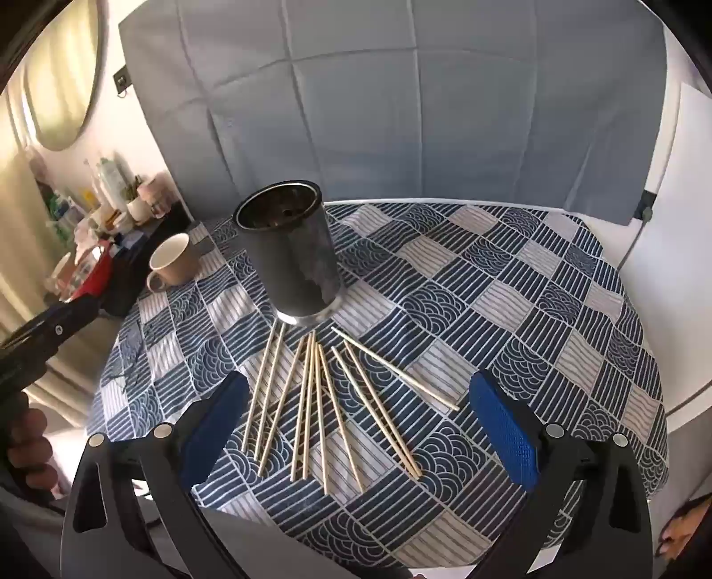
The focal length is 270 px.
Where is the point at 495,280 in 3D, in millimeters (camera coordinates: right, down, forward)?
(218, -24, 388)

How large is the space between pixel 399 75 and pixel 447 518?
601 millimetres

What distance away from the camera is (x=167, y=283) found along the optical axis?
0.447 m

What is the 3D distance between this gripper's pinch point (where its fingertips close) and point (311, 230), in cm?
19.5

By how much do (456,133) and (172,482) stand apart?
54.1cm

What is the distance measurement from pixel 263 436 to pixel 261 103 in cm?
53.4

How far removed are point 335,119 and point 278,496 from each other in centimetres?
56.5

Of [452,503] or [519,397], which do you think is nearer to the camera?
[452,503]

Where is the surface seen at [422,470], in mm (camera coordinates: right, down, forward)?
(71, 184, 241)

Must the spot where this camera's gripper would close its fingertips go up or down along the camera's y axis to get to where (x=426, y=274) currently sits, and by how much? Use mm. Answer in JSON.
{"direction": "up", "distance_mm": 70}

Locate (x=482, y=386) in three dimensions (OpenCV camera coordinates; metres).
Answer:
(0.051, 0.036, 0.097)

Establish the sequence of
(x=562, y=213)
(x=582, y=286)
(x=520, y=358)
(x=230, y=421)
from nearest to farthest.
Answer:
(x=230, y=421) → (x=520, y=358) → (x=582, y=286) → (x=562, y=213)

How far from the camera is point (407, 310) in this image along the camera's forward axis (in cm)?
36.9

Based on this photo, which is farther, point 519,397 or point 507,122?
point 507,122

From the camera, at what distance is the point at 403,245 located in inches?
17.80

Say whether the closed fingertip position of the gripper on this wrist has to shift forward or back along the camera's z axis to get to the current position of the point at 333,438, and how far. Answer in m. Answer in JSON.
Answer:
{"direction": "forward", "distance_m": 0.147}

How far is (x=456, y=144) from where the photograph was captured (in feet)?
1.377

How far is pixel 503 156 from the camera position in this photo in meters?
0.415

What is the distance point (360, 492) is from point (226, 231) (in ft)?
1.863

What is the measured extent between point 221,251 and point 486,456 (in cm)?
57.0

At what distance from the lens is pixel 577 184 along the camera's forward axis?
409 millimetres

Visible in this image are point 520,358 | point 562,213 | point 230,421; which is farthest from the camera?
point 562,213

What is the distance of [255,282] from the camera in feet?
1.457

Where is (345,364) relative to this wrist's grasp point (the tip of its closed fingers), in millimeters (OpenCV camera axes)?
(-13, 47, 202)

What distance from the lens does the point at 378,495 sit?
22.9 cm

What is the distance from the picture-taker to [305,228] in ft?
0.909

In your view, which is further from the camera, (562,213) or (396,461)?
(562,213)
